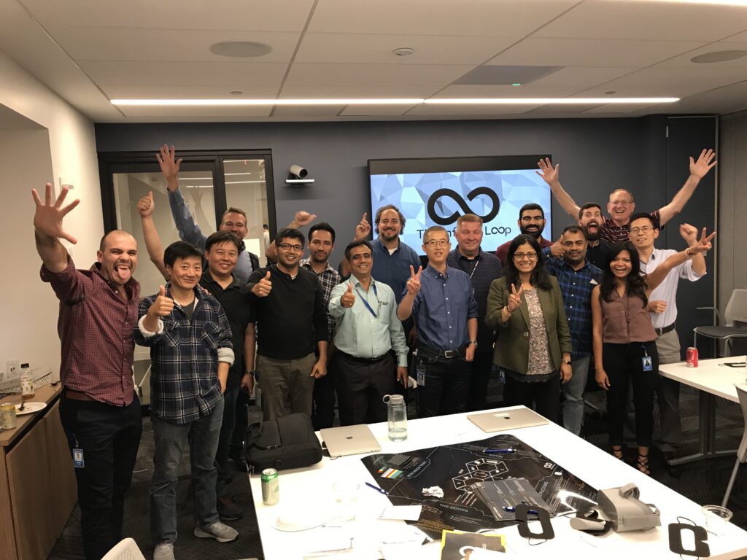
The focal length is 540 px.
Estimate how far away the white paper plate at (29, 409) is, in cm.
297.8
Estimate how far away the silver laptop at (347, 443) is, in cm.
243.0
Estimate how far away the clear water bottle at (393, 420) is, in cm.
246.3
